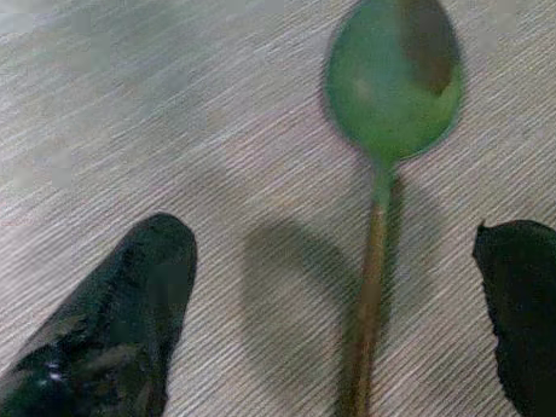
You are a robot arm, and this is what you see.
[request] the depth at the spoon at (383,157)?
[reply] The depth is 13.7cm.
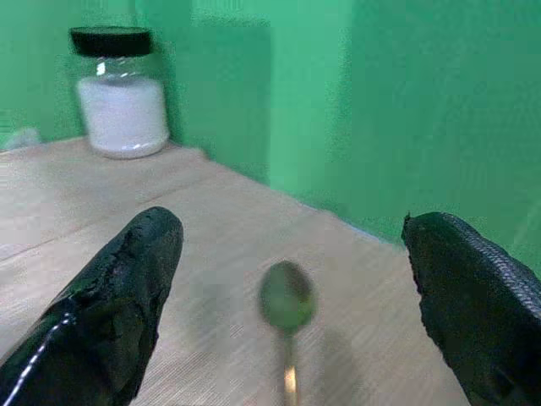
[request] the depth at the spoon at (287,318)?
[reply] The depth is 23.7cm.
